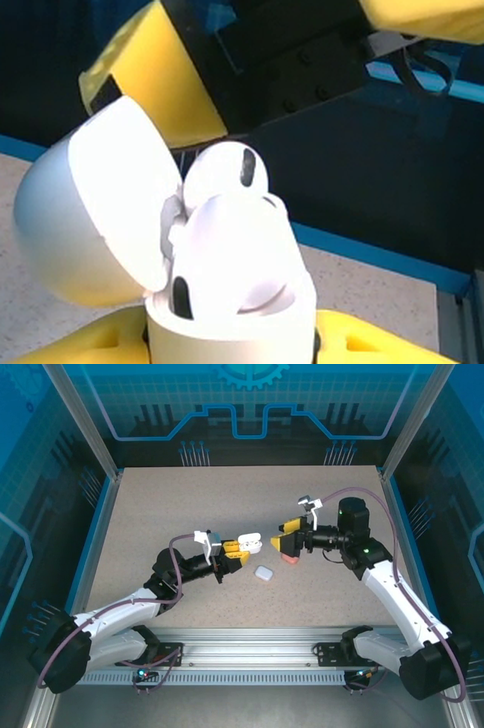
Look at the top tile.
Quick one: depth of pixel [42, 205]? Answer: 0.069 m
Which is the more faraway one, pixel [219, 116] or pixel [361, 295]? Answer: pixel [361, 295]
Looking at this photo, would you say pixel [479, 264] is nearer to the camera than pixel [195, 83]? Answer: no
